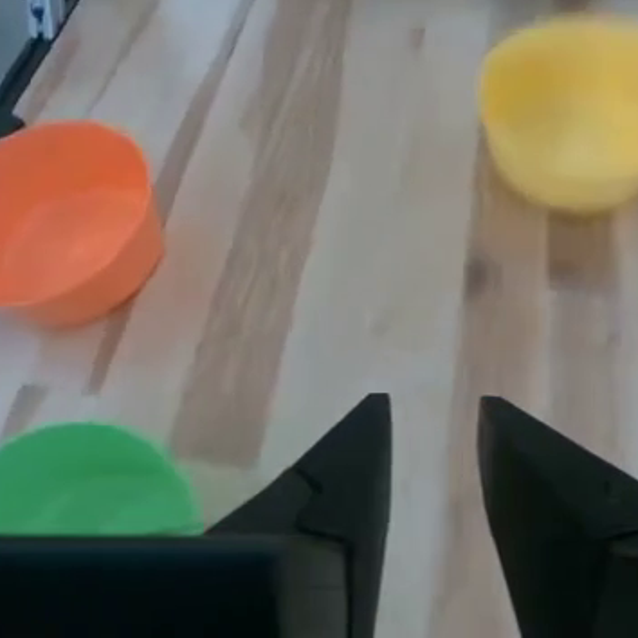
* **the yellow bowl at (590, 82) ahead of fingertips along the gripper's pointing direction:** 29 centimetres
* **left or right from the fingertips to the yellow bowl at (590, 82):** right
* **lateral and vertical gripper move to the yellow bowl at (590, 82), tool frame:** 12 centimetres to the right and 7 centimetres up
